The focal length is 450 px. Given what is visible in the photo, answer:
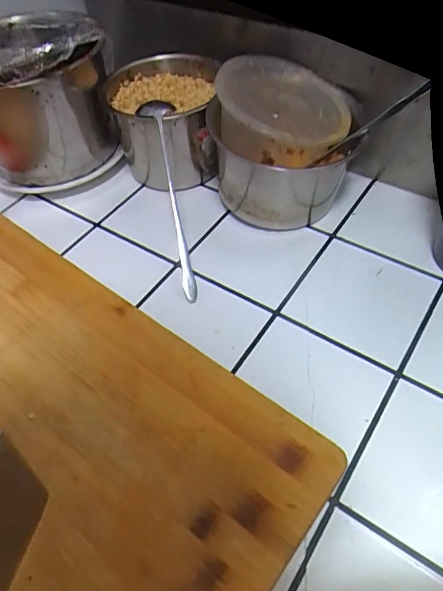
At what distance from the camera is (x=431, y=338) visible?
1.087 feet

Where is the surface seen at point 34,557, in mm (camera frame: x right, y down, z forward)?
(-101, 142, 241)

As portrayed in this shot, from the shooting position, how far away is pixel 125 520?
249 millimetres

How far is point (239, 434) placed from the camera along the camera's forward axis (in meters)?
0.274

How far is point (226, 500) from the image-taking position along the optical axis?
0.824 feet

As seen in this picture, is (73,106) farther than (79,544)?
Yes

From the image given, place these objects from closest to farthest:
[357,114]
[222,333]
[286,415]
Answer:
[286,415] < [222,333] < [357,114]

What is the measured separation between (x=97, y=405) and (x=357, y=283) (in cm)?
22.4

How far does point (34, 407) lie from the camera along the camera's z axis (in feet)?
0.965

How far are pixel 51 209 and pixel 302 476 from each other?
0.355 meters

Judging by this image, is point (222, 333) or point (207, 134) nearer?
point (222, 333)

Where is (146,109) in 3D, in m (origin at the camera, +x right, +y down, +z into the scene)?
(-0.065, -0.161, 0.385)

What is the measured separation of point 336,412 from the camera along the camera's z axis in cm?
29.9

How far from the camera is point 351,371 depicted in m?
0.317

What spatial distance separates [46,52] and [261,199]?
0.231 meters

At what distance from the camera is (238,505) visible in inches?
9.80

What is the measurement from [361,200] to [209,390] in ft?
0.814

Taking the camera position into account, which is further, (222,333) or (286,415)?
(222,333)

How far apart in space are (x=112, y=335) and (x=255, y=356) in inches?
4.18

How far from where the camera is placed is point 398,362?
319 millimetres

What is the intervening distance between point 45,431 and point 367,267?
0.277 metres

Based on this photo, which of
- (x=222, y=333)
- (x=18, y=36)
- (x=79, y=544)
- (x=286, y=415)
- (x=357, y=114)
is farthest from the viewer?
(x=18, y=36)

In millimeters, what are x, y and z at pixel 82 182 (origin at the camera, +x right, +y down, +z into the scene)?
(-143, -117, 458)
